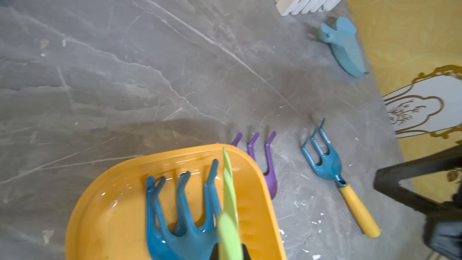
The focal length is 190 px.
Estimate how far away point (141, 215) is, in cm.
19.7
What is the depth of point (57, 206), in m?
0.172
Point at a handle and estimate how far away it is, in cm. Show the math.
Position in the image: (370, 228)
Opposite edges: (343, 186), (376, 237)
Apparent size = √((376 − 343)² + (237 − 186)²) = 61 px
True size ≈ 10.1 cm
Depth = focal length × true size ÷ apparent size = 190 × 10.1 ÷ 61 = 31.5 cm
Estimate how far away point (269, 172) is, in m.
0.281
